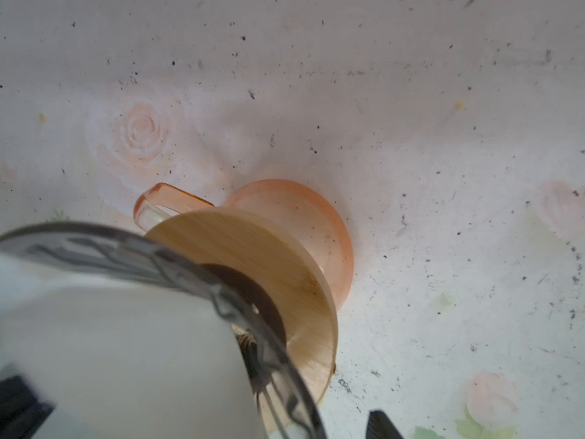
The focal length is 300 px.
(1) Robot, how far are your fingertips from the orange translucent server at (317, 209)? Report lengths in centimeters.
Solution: Estimated at 13.8 centimeters.
